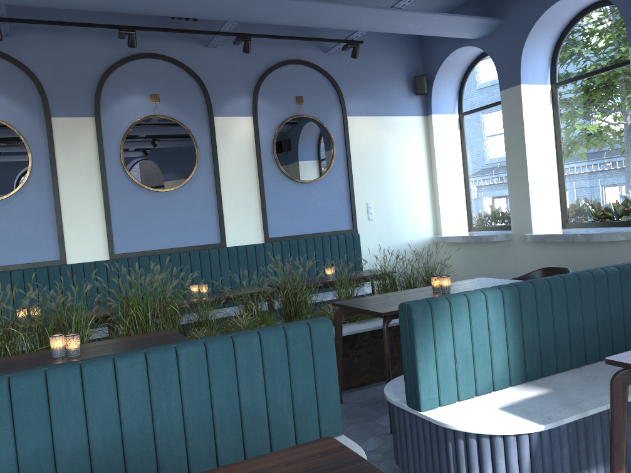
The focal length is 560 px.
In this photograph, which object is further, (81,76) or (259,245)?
(259,245)

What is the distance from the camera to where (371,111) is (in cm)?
742

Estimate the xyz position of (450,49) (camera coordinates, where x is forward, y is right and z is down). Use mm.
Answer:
(7246, 1765, -2443)

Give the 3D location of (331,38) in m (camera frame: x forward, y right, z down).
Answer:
(7.18, 0.21, -2.56)

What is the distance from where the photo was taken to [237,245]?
6.59 m

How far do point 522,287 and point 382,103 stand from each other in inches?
201

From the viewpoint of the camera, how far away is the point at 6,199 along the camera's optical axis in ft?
18.2

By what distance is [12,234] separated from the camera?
18.3ft

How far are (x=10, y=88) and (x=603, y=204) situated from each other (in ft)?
20.7

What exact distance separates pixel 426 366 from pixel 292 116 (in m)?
4.92

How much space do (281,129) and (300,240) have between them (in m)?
1.39

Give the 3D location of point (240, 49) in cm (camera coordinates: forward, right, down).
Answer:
(664, -90, -223)

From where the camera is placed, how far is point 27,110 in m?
5.65

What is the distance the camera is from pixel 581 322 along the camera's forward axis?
2990mm

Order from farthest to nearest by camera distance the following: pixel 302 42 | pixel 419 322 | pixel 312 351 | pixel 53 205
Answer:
pixel 302 42, pixel 53 205, pixel 419 322, pixel 312 351

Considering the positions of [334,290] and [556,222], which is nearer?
[556,222]

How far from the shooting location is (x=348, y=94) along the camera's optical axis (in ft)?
23.9

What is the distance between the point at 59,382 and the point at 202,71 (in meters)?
5.17

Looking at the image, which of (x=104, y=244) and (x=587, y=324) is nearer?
(x=587, y=324)

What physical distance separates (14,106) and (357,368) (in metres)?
4.28

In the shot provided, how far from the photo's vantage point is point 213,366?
6.95 ft

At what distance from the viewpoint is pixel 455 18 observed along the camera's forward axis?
20.1ft

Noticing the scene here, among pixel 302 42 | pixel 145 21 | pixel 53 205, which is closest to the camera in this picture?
pixel 53 205
